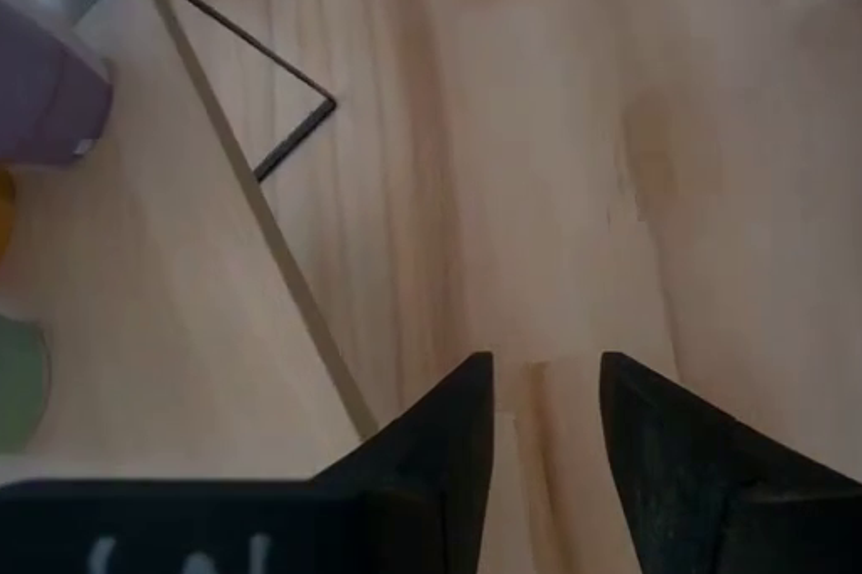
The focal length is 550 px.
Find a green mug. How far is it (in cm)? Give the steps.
Pixel: (4, 341)
Opposite edges: (5, 318), (5, 452)
Span in pixels = 452 - 318 = 134 px
True span ≈ 5.7 cm
Distance = focal length · true span / span in pixels = 550 · 5.7 / 134 = 23.4 cm
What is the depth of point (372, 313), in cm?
35.4
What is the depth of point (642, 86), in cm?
31.0
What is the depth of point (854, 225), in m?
0.260
